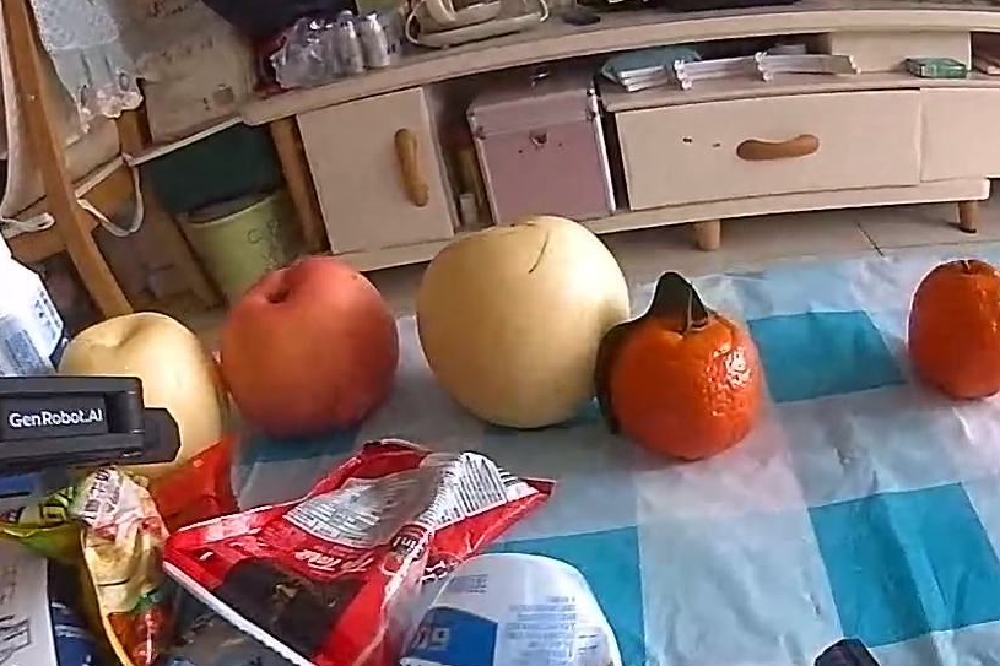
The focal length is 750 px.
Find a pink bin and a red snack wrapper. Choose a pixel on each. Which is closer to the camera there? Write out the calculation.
Pink bin: pixel (541, 144), depth ≈ 117.9 cm
Red snack wrapper: pixel (323, 575), depth ≈ 20.9 cm
Depths: 20.9 < 117.9
Closer to the camera: red snack wrapper
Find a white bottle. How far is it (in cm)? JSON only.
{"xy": [3, 326], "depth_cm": 27.6}
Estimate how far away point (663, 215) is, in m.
1.261
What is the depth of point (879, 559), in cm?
20.3
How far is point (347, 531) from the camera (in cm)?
23.1
